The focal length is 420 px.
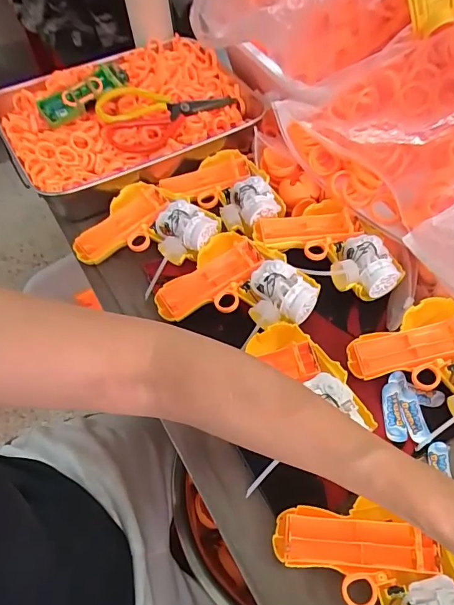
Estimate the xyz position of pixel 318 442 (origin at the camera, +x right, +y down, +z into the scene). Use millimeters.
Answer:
(56, 87, 244)

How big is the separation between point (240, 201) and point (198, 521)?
405 millimetres

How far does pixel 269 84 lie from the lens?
1.957ft

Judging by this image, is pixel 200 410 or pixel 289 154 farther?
pixel 289 154

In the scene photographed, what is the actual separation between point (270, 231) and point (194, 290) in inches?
4.31

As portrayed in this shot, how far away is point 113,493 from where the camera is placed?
42.9 centimetres

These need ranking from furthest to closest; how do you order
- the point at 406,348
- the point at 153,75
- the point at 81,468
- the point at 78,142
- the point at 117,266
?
the point at 153,75 > the point at 78,142 > the point at 117,266 > the point at 81,468 > the point at 406,348

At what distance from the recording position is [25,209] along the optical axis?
174.0 centimetres

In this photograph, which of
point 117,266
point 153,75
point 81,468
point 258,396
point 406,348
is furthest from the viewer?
point 153,75

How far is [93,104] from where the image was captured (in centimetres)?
58.0

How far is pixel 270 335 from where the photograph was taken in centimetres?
40.0

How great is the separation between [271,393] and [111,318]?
111mm

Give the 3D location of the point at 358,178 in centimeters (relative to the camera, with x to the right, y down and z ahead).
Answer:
(14.4, -13.0, 47.3)

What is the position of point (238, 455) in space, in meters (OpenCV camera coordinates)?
(0.011, 0.137, 0.355)

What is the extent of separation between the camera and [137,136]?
1.884 feet

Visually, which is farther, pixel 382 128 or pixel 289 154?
pixel 289 154

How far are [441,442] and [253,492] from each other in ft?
0.552

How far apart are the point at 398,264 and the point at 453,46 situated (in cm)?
22.9

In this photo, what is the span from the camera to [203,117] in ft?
1.930

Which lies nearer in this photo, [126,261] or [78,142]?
[126,261]

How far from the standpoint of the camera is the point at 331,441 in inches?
9.52

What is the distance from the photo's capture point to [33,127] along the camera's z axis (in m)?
0.577

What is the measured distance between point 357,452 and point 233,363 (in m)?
0.093
